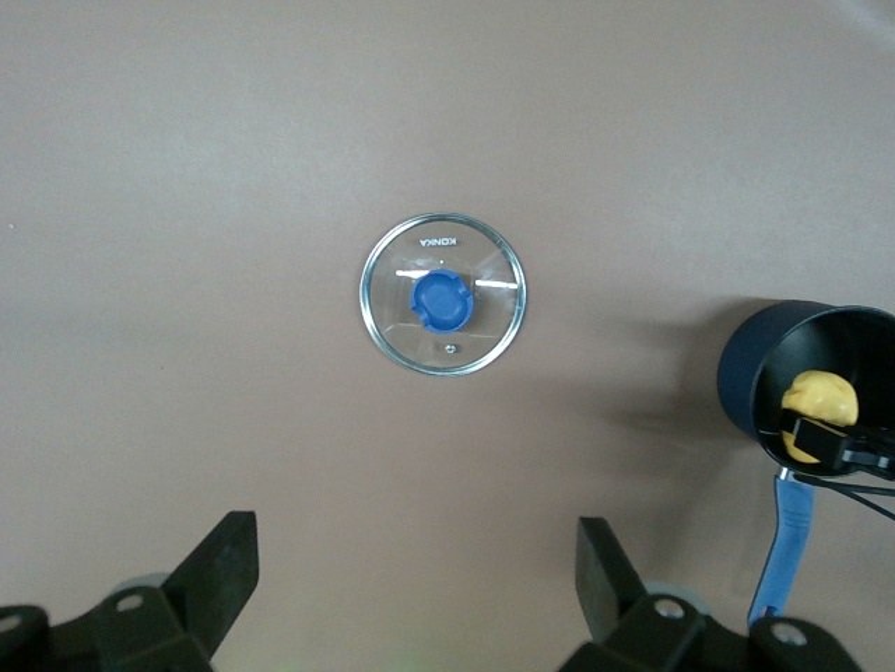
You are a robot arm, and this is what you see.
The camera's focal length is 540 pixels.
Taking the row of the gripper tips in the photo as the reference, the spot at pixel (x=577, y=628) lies below it.
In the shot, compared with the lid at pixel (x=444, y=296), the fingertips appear lower.
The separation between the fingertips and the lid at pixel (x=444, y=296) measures 37.4 centimetres.
